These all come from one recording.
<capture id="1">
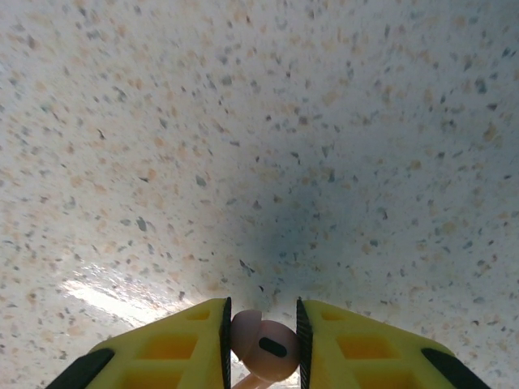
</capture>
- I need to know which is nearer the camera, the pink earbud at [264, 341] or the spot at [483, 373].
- The pink earbud at [264, 341]
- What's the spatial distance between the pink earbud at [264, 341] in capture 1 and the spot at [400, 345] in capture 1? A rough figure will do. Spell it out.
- Four centimetres
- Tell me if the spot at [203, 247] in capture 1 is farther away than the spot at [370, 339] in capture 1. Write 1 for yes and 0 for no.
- 1
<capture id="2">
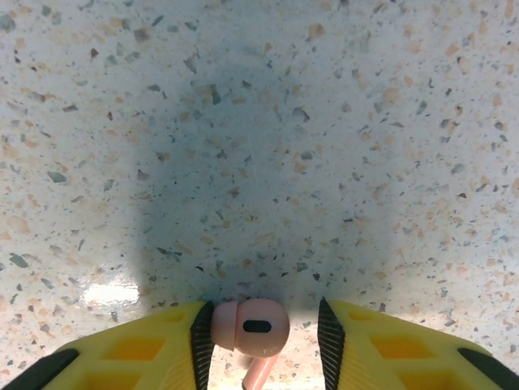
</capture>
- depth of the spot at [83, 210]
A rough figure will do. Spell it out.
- Eight centimetres
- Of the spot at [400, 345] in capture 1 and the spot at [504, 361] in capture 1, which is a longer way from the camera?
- The spot at [504, 361] in capture 1
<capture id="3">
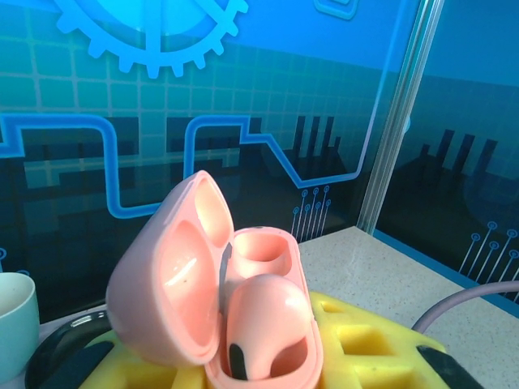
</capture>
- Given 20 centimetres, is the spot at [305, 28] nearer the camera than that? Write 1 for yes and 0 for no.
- 0
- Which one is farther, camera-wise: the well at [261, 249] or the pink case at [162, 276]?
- The well
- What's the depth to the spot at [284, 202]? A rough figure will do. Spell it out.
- Sixty-eight centimetres
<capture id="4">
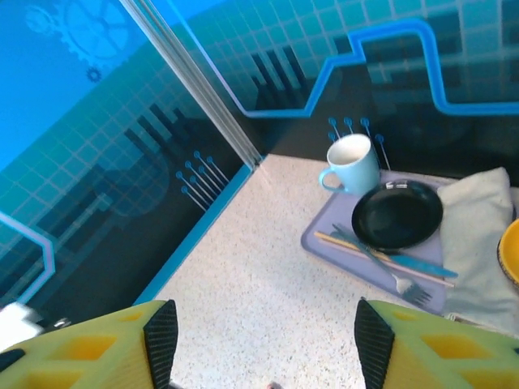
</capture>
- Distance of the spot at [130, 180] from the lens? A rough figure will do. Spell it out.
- Seventy-five centimetres
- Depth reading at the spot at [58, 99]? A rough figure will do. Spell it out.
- Sixty-three centimetres
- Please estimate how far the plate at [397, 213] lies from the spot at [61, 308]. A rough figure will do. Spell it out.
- Seventy-three centimetres
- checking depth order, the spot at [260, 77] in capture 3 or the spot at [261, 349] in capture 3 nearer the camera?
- The spot at [261, 349] in capture 3
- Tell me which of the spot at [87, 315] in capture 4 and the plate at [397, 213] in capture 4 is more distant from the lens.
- The spot at [87, 315] in capture 4
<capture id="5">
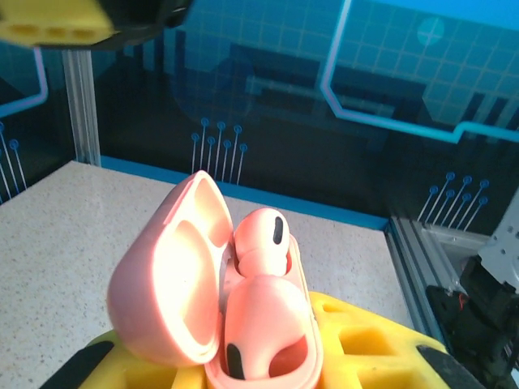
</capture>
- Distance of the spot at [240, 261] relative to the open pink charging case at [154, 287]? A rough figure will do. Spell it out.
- Four centimetres
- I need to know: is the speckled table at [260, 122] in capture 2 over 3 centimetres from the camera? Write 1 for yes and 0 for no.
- 1
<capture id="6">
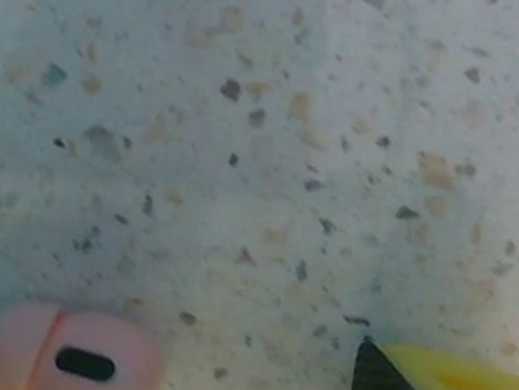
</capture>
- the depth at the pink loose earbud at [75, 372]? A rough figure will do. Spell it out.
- Nine centimetres
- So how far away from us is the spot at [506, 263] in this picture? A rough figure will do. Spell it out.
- Ten centimetres
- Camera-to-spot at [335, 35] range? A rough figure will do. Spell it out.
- Nine centimetres
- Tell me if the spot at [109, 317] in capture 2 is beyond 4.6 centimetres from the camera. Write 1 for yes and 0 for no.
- 1
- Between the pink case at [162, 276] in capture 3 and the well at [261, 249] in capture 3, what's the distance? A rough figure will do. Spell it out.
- Five centimetres
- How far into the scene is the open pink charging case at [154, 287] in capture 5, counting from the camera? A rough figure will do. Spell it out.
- Five centimetres
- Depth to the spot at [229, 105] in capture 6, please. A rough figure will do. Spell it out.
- Nine centimetres
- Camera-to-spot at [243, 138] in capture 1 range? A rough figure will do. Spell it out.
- Eleven centimetres
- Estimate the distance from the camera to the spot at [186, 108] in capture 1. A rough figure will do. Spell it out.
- Eleven centimetres
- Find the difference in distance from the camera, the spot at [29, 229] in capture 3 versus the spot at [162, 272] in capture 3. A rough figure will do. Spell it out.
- Thirty-four centimetres
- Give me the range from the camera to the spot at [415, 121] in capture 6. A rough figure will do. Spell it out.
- Nine centimetres
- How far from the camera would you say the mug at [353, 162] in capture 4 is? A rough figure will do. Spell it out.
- Sixty-two centimetres
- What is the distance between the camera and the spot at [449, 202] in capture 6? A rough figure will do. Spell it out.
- Ten centimetres
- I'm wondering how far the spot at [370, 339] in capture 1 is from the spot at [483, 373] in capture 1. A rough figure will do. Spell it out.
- Eight centimetres
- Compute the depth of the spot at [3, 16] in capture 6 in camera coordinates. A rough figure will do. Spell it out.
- Nine centimetres
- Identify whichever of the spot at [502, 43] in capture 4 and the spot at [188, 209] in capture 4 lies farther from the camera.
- The spot at [188, 209] in capture 4
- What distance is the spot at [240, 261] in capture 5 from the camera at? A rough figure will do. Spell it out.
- Eight centimetres
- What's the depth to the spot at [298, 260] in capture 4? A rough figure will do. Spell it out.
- Sixty-two centimetres
